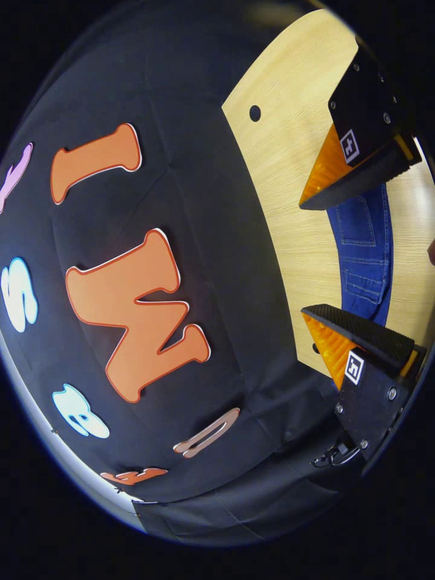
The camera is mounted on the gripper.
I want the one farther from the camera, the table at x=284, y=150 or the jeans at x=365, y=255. table
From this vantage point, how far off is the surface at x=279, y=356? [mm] 668
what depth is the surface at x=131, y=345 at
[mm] 383
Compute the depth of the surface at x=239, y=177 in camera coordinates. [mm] 530
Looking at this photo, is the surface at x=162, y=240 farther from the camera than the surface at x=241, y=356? No
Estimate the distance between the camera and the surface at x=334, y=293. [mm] 464
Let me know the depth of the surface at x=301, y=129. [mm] 298
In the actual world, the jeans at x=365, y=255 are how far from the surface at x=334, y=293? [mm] 199
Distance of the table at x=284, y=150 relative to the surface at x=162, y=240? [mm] 431
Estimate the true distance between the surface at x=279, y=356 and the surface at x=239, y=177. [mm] 653
